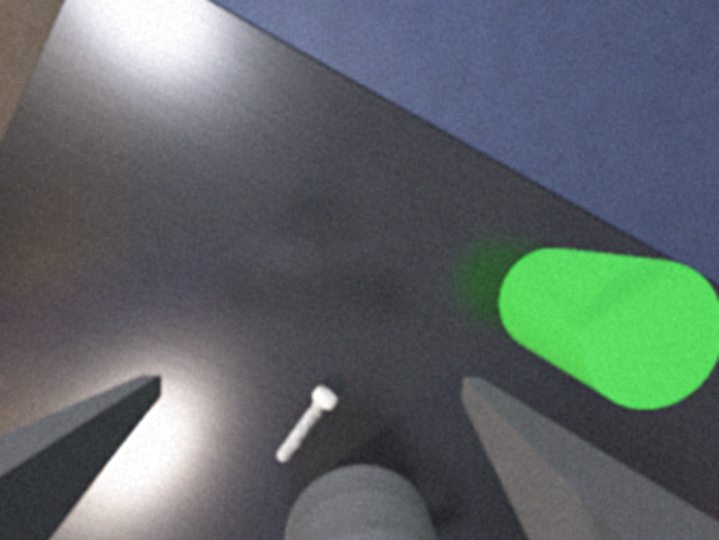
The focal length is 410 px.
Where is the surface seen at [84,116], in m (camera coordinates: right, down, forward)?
(-0.127, -0.071, 0.186)

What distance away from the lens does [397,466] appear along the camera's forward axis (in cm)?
22.0

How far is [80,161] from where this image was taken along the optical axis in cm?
18.8

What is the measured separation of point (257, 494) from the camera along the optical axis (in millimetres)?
215

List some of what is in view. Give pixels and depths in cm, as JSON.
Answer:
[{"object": "cylinder", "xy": [615, 323], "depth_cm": 14.8}, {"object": "bolt", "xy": [308, 421], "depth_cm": 20.4}]

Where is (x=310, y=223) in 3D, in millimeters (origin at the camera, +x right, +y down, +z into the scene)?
(-24, -23, 201)

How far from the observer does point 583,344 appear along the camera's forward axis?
5.84 inches

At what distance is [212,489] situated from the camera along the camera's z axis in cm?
21.2

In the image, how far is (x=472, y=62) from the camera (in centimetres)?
81.5

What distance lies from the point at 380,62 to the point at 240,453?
77.9 centimetres

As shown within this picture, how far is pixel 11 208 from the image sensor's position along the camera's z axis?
18.8cm

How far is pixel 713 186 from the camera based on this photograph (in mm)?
890
